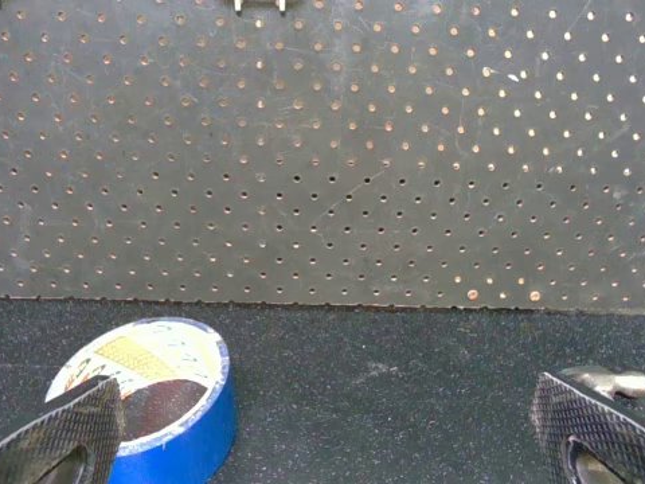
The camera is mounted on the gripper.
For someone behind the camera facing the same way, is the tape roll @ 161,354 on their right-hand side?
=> no
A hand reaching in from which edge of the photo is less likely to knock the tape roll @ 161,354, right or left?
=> right
